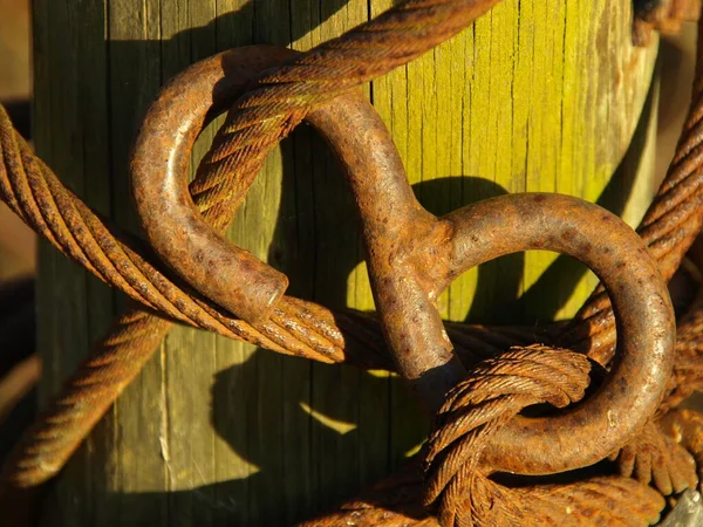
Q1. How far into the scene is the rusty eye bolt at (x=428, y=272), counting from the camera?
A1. 40.4 centimeters, roughly.

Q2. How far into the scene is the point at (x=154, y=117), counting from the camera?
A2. 39.0 centimeters, roughly.

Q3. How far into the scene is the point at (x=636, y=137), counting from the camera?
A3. 45.6 centimeters, roughly.

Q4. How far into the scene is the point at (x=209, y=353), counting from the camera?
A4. 43.7 centimeters, roughly.

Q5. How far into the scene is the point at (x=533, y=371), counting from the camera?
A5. 38.8 centimeters, roughly.

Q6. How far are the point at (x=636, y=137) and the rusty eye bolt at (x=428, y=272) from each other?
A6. Approximately 9.9 centimeters.

